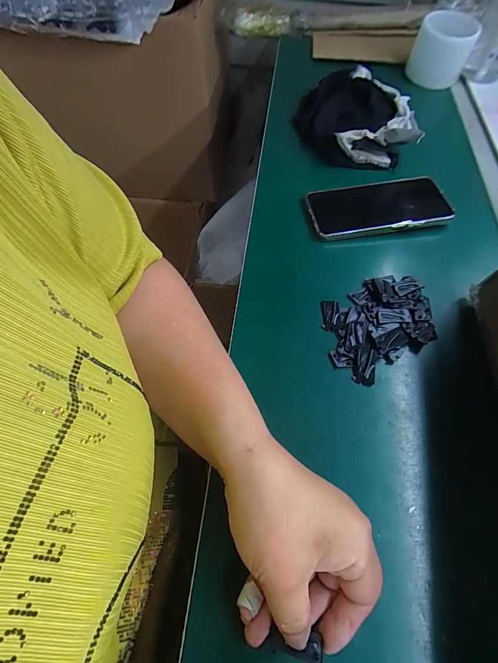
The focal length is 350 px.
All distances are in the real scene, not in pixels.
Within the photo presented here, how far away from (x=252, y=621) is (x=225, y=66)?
113.7cm

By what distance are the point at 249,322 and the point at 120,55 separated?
57.9cm

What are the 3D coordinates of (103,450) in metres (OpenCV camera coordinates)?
(-0.072, 0.058, 0.170)

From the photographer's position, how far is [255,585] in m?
0.22

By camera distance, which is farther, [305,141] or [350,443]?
[305,141]

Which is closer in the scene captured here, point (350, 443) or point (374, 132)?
point (350, 443)

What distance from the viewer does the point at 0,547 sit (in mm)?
136

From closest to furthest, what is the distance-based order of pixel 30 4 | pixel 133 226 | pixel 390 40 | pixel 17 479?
pixel 17 479, pixel 133 226, pixel 30 4, pixel 390 40

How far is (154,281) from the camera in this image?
0.940 feet

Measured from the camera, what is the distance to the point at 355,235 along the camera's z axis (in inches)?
15.62

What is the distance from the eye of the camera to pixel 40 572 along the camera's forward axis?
144 millimetres

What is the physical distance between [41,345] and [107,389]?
0.04 metres

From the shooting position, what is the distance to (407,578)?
0.24m

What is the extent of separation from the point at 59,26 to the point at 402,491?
0.77 m

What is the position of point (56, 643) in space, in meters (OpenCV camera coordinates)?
(-0.078, 0.127, 0.140)

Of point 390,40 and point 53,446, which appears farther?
point 390,40

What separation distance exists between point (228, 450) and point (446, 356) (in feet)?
1.24

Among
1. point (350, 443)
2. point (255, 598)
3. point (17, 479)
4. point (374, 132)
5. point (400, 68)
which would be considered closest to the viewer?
point (17, 479)

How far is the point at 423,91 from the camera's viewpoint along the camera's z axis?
0.56 m

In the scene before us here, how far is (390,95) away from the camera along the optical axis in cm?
47.4

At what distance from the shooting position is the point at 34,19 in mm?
532

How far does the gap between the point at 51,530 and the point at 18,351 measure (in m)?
0.08

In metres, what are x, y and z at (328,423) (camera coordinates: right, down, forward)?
(0.067, 0.078, 0.293)
